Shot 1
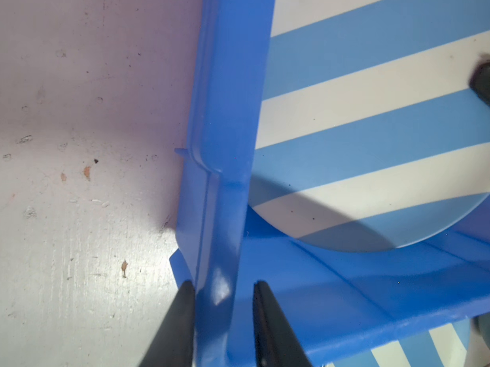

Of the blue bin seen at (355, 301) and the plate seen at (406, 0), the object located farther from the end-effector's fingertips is the plate.
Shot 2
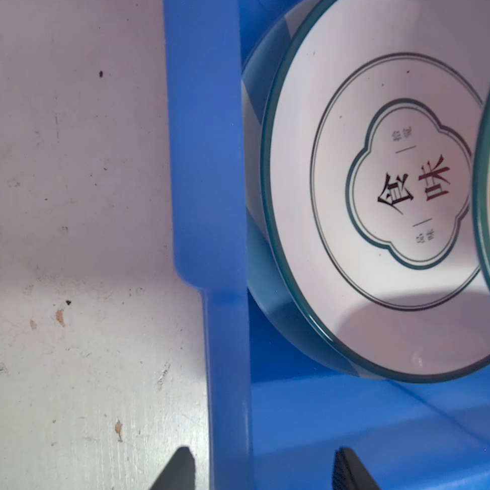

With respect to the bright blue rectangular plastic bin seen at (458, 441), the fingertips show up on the left side of the frame.
